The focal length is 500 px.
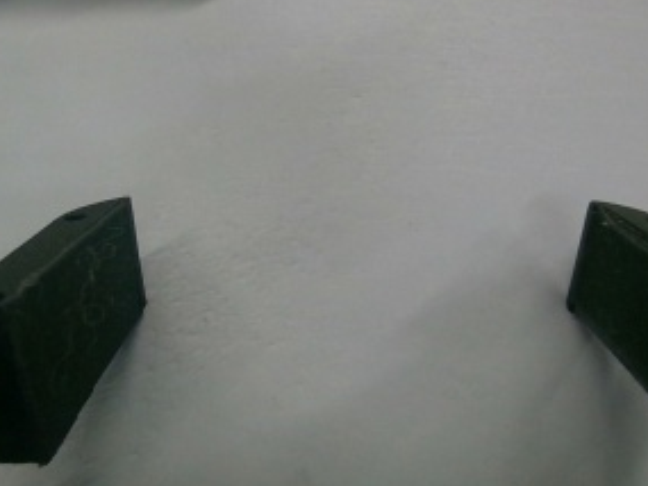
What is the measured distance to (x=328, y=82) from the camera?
123 millimetres

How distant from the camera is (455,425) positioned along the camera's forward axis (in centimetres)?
9.1

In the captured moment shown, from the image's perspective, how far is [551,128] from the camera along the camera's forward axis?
120 millimetres

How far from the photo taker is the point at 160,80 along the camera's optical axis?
122mm

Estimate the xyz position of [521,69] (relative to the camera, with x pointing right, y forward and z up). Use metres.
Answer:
(0.051, 0.127, 0.045)

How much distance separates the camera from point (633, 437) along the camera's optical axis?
0.09 m

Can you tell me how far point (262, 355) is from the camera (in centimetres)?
9.5

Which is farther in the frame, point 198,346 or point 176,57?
point 176,57

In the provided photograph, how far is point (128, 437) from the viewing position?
8.9 centimetres

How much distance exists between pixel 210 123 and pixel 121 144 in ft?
0.07

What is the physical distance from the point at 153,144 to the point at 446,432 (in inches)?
3.47

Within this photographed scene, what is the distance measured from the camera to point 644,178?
0.377ft

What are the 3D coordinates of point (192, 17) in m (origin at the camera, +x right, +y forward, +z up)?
(-0.035, 0.131, 0.061)

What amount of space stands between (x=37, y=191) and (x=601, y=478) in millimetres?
127

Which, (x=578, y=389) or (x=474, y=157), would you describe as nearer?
(x=578, y=389)

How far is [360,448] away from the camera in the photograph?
0.09m

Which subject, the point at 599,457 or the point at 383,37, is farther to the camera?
the point at 383,37

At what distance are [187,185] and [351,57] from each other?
0.05 m

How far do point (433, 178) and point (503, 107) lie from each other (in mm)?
29

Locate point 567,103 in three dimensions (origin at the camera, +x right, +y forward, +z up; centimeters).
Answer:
(6.1, 12.3, 3.5)
